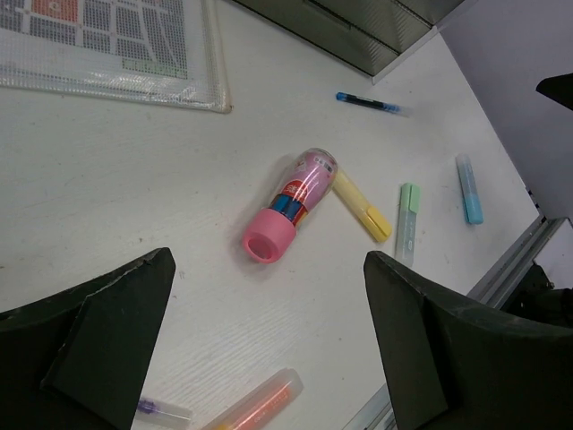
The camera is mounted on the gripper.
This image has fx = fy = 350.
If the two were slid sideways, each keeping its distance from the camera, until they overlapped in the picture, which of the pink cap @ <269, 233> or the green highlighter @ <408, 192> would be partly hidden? the green highlighter
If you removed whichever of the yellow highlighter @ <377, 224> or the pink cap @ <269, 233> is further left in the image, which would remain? the yellow highlighter
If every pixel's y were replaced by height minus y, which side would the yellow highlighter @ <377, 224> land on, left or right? right
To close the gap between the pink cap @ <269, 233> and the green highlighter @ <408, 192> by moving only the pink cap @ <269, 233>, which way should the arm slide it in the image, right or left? right
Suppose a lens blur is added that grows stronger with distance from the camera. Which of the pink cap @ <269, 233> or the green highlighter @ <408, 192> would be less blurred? the pink cap
